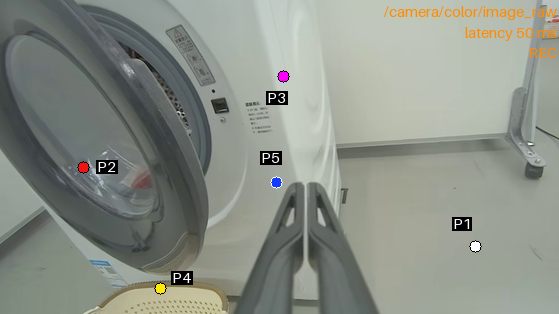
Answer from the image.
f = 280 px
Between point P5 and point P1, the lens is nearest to point P5.
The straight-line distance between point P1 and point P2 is 87 cm.
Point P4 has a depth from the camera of 55 cm.
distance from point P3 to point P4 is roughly 49 cm
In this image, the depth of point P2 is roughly 54 cm.
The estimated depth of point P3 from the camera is 38 cm.
